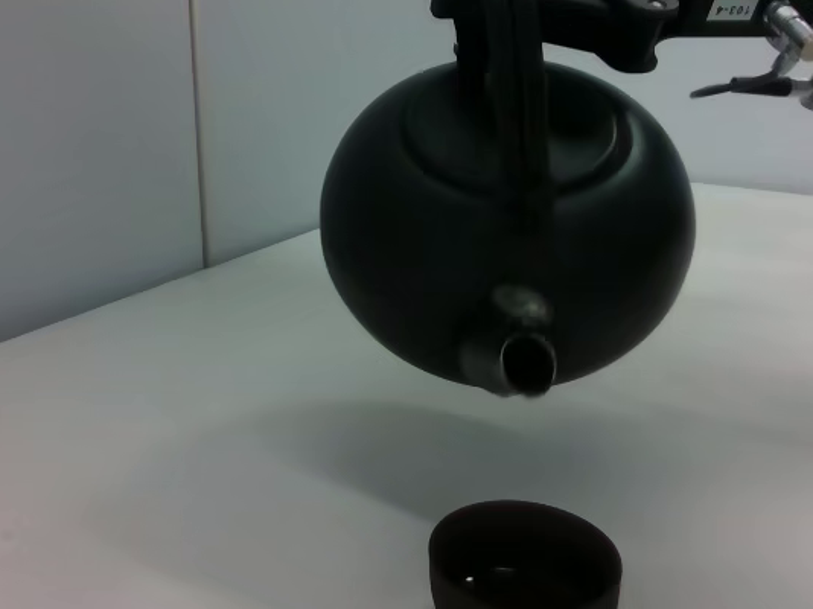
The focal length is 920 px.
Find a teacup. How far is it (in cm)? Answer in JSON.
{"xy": [524, 573], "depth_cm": 28.1}
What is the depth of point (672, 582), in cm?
28.8
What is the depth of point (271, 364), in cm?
45.9
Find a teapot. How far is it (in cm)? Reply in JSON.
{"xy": [509, 245], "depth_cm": 25.9}
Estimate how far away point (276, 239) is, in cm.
67.0
